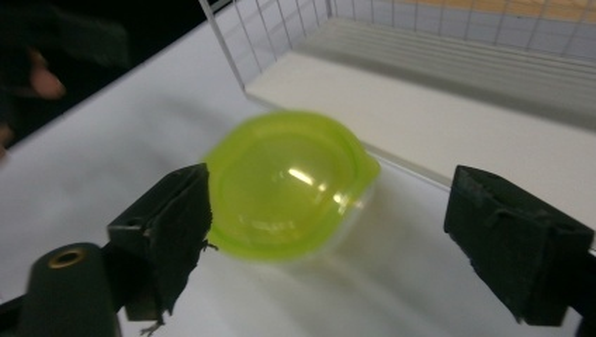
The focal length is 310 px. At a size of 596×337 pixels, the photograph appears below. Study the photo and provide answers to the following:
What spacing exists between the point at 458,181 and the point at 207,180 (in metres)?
0.071

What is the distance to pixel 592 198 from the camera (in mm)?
174

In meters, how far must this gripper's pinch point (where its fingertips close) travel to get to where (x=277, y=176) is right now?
0.077

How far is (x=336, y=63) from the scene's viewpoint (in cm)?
31.2

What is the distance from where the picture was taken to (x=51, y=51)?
19.0 cm

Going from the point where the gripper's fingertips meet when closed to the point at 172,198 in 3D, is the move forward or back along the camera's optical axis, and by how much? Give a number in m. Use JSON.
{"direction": "back", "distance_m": 0.039}

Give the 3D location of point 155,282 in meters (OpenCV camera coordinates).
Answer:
(-0.031, 0.025, 0.066)

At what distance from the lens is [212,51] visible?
0.422 meters

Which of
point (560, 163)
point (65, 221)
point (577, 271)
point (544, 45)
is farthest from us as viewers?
point (65, 221)

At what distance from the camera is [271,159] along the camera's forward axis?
7.71 inches

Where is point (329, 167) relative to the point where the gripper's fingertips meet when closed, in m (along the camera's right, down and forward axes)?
(0.010, -0.007, 0.065)

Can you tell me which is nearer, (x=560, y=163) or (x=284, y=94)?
(x=560, y=163)

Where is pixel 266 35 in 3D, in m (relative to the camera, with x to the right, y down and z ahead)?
(-0.042, -0.179, 0.412)

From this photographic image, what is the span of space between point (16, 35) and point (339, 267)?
0.237 m

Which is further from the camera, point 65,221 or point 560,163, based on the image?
point 65,221

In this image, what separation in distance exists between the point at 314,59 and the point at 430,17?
131 millimetres

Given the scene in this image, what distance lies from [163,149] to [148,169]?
0.026 m

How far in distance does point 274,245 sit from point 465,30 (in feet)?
0.941

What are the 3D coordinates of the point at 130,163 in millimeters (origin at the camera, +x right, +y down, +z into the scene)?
(-173, -5, 314)

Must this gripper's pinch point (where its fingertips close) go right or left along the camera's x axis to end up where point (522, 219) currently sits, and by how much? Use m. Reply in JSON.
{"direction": "right", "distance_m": 0.039}

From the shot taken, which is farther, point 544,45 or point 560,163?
point 544,45

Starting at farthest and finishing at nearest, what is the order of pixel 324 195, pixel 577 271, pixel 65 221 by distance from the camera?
pixel 65 221, pixel 324 195, pixel 577 271

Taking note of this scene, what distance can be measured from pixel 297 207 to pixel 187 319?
0.365ft

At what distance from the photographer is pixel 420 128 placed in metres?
0.235

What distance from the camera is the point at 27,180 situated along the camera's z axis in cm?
33.7

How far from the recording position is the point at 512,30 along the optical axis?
0.914 ft

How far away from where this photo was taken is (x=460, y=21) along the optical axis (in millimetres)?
306
